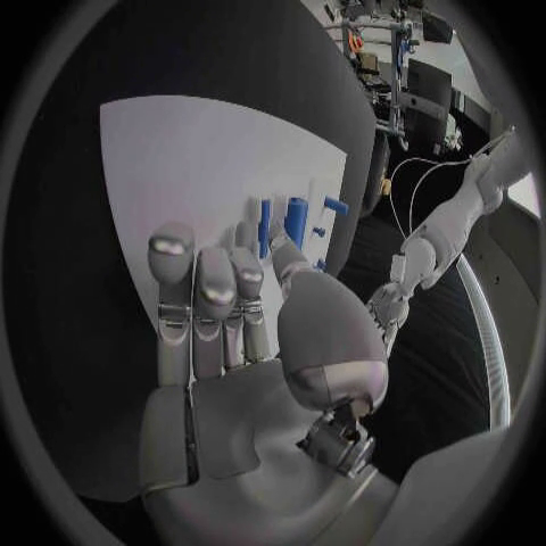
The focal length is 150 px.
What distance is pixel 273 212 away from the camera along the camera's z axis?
0.548 ft

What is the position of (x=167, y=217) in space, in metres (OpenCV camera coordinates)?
(-0.069, -0.030, 0.089)

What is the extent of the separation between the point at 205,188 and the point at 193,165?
0.054 ft

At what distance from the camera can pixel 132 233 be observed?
74 millimetres

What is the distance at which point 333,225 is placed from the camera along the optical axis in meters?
0.375

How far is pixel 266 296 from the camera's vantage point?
0.220m

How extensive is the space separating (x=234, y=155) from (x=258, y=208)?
1.99 inches

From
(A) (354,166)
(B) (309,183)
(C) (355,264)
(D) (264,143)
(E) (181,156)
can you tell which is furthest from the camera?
(C) (355,264)

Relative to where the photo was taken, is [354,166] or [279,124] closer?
[279,124]

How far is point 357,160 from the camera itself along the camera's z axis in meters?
0.359

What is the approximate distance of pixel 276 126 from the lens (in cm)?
12.5

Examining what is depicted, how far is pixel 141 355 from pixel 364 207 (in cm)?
156.8

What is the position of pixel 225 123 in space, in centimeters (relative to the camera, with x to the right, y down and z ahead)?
(-3.2, -9.0, 9.2)

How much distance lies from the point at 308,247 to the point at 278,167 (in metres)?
0.148

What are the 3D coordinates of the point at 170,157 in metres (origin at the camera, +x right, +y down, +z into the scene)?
(-0.062, -0.059, 0.075)

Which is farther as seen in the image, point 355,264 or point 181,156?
point 355,264

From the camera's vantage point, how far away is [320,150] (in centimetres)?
19.2

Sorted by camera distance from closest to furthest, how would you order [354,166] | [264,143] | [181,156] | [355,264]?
[181,156]
[264,143]
[354,166]
[355,264]

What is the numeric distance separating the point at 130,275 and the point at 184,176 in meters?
0.066

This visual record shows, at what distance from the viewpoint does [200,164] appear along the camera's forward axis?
9.2 centimetres

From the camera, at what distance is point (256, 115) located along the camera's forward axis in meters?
0.106

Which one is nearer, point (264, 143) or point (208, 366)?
point (208, 366)

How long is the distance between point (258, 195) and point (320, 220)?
0.165m
